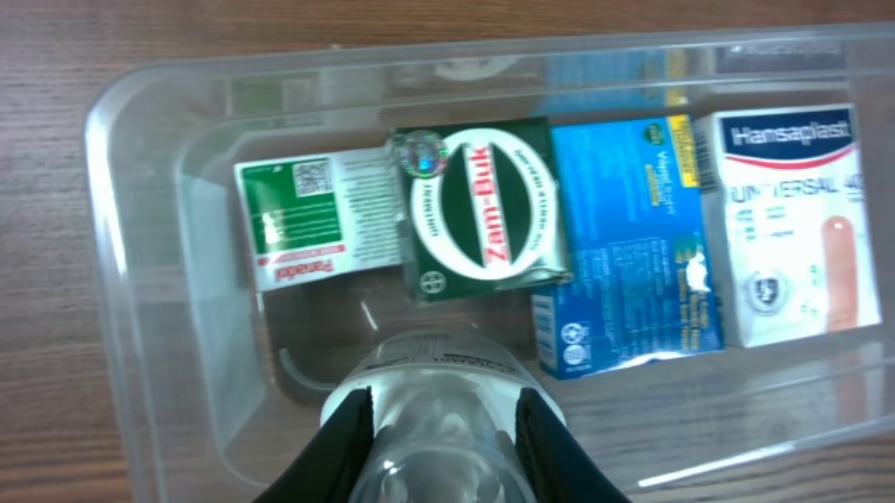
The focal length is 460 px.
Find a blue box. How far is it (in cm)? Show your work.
Pixel: (629, 316)
Opposite edges: (598, 124), (632, 365)
Span in the image = √((632 − 598)² + (365 − 124)²) = 243 px
Actual span ≈ 10.7 cm
Distance = focal length × actual span / span in the image = 460 × 10.7 / 243 = 20.3 cm
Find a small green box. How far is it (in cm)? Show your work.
Pixel: (483, 235)
Opposite edges: (472, 125), (490, 293)
Span in the image = √((490 − 472)² + (293 − 125)²) = 169 px
Actual span ≈ 6.3 cm
Distance = focal length × actual span / span in the image = 460 × 6.3 / 169 = 17.1 cm
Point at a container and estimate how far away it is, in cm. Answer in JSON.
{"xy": [231, 356], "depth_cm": 20.6}
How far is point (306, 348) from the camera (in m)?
0.212
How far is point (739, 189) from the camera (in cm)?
20.2
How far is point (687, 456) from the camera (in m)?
0.247
